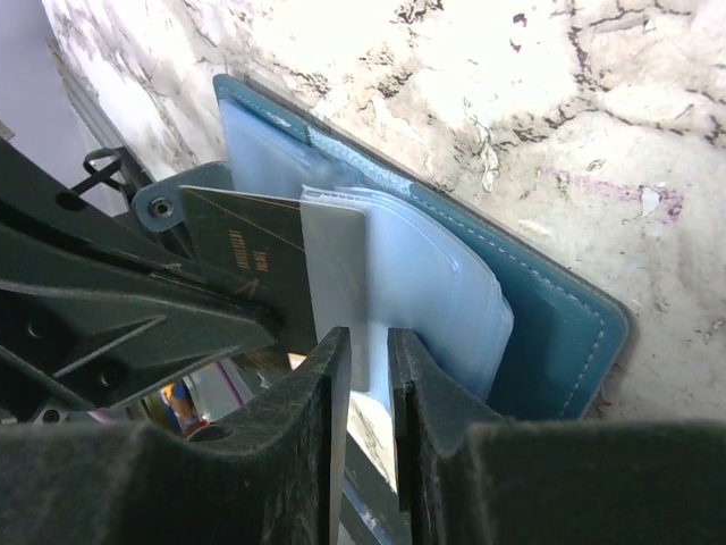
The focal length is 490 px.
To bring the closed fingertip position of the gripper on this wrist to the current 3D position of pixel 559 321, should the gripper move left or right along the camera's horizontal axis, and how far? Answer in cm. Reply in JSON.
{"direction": "right", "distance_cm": 3.6}

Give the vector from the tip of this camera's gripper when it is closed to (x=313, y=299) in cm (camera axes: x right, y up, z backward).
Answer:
(-1.9, 1.1, -0.9)

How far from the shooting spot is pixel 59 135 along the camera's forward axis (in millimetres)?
591

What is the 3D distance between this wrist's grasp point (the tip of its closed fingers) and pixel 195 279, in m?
0.063

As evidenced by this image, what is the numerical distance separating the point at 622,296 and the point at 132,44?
29.1 cm

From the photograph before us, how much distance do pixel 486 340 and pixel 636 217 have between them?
0.043m

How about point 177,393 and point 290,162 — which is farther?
point 177,393

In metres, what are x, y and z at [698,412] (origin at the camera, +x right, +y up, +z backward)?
(0.059, -0.025, -0.082)

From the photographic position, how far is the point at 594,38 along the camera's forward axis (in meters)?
0.071

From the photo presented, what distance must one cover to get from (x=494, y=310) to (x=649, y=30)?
0.189ft

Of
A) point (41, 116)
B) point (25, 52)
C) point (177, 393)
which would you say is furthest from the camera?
point (177, 393)

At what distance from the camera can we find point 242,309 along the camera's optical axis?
164mm

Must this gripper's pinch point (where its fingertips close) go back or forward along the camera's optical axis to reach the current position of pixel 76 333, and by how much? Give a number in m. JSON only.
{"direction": "forward", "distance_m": 0.029}

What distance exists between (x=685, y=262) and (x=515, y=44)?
0.046 meters

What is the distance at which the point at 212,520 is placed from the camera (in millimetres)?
44

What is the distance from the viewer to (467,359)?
0.381 feet

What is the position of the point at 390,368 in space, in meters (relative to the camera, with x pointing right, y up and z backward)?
(0.008, -0.026, -0.131)

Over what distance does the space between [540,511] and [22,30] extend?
644 millimetres

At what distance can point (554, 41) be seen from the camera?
77 millimetres

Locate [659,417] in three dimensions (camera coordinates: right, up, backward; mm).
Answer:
(56, -27, -89)

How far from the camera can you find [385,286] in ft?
0.453

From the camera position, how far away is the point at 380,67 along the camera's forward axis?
4.51 inches

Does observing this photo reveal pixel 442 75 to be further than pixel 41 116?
No

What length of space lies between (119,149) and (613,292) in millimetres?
433

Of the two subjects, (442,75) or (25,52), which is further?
(25,52)

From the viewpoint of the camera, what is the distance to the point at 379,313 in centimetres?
14.6

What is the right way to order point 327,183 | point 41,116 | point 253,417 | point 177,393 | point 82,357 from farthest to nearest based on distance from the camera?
point 177,393
point 41,116
point 82,357
point 327,183
point 253,417
